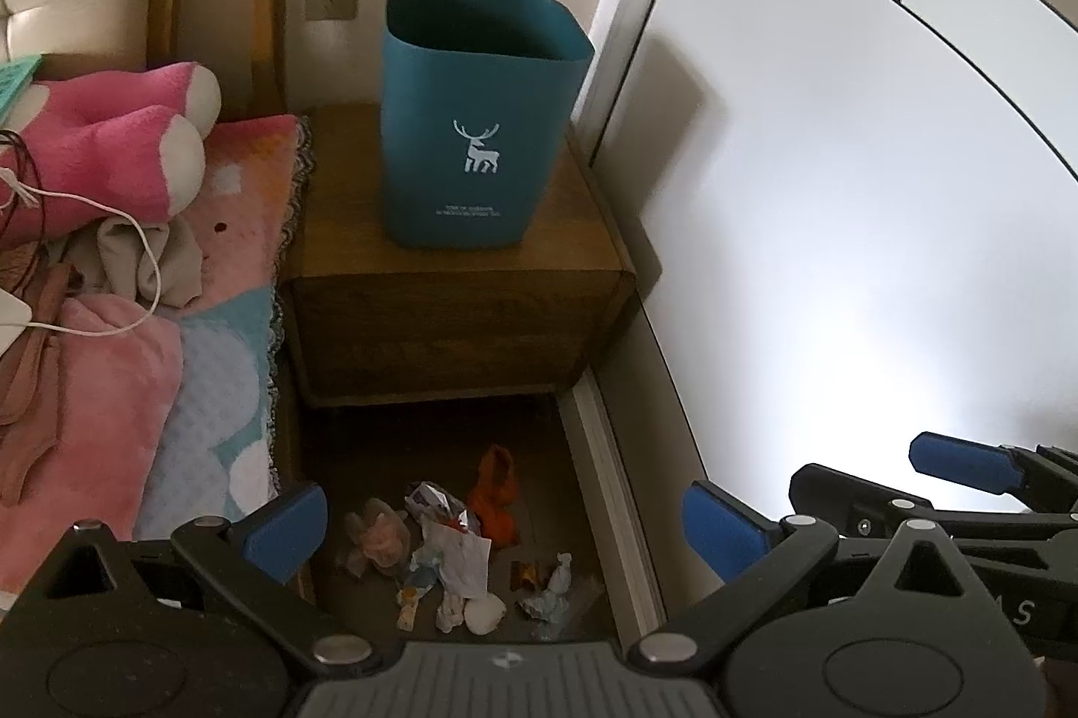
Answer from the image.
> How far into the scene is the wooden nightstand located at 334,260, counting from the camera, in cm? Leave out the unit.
64.5
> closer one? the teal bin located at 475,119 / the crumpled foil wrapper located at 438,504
teal bin
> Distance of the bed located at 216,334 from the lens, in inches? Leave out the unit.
20.8
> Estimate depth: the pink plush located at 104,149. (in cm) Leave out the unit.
39.9
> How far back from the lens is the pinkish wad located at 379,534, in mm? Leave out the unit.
823
